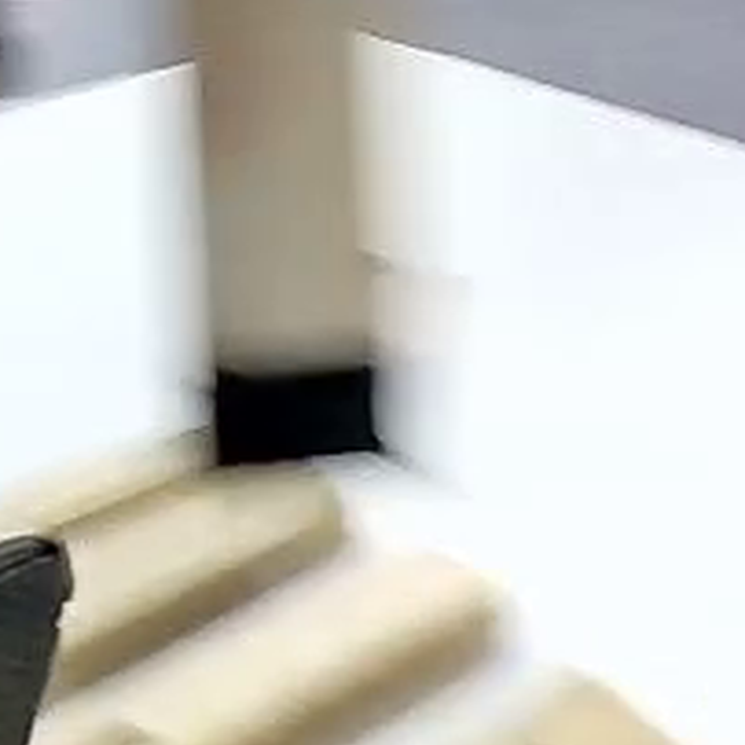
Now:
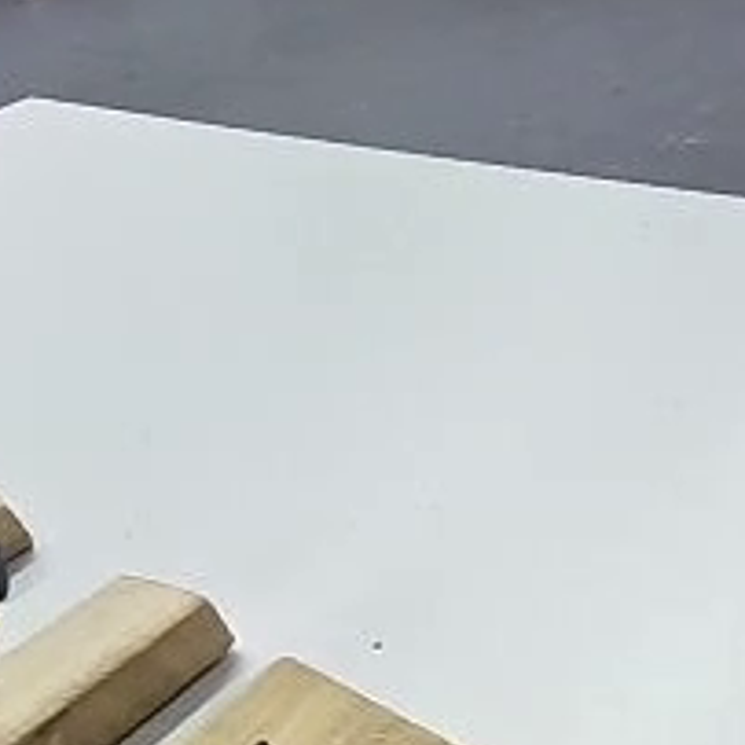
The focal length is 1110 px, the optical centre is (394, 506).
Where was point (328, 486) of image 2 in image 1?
[597, 489]
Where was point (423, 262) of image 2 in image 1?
[711, 266]
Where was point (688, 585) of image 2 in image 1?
out of view
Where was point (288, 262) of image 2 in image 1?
[568, 244]
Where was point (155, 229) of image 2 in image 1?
[435, 187]
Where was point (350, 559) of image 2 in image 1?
[616, 570]
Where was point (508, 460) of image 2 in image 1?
out of view
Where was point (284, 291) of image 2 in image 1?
[563, 275]
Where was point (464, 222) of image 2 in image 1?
out of view
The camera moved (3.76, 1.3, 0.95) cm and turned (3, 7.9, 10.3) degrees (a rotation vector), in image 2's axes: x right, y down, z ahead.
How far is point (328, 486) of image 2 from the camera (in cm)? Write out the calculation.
In image 1: (597, 489)
Lens distortion: small
With the camera's turn undone = (597, 489) rotated by (-3, -7.9, -10.3) degrees = (442, 525)
Disparity in x = 442 - 328 = 114 px
Pixels from centre = 442 - 394 = 48 px
Depth = (focal length × move right - pixels from centre × move ahead) / disparity = (1110 × 3.76 - 48 × 0.95) / 114 = (4173.6 - 45.6) / 114 = 4128 / 114 = 36.2 cm
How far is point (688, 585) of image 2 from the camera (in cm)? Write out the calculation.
In image 1: out of view, so can't triangulate
Depth by eye ≈ 29.9 cm
